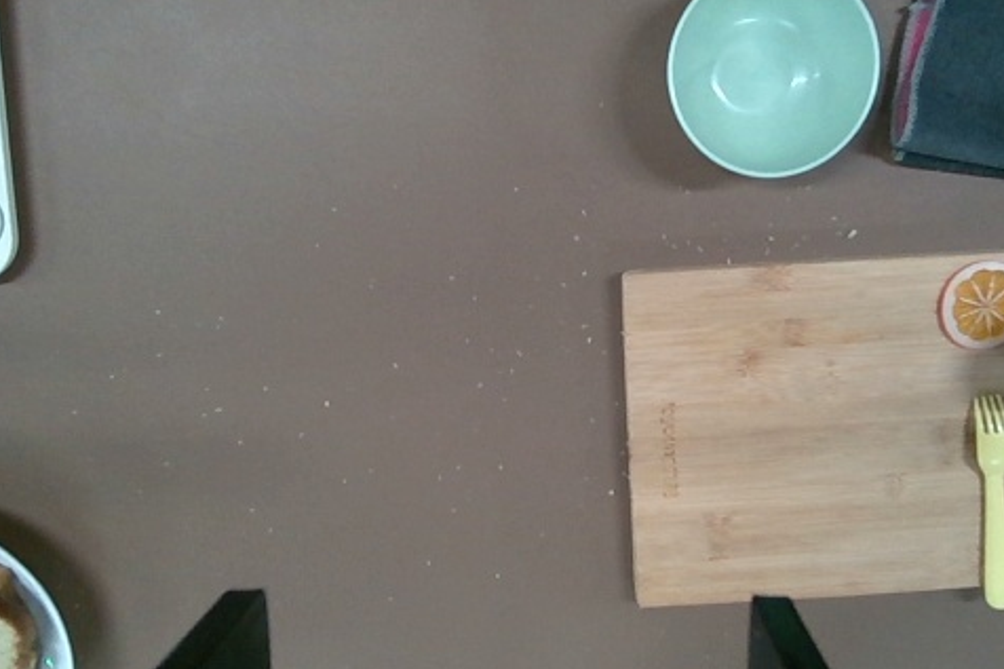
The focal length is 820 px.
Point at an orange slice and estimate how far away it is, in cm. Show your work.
Pixel: (983, 302)
Edge pixels: (983, 262), (983, 347)
Size in the image = 347 - 262 = 85 px
Real size: about 5.5 cm
Distance from the camera = focal length * real size / size in the image = 820 * 5.5 / 85 = 53.1 cm
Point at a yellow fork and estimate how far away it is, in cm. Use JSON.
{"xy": [994, 431], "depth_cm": 53.3}
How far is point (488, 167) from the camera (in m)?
0.521
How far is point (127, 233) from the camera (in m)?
0.530
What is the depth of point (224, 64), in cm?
50.7
